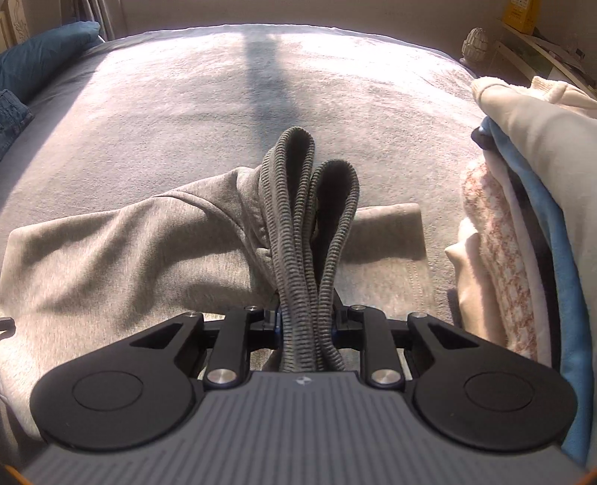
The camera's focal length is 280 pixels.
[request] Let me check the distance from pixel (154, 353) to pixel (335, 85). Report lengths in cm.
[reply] 47.7 cm
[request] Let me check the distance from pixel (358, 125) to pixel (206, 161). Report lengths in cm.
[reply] 21.1 cm
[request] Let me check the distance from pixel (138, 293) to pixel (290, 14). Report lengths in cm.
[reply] 146.9 cm
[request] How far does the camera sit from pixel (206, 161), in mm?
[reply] 314 mm
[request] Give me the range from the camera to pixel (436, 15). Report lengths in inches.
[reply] 36.6 in
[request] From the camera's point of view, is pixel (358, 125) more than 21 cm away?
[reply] yes
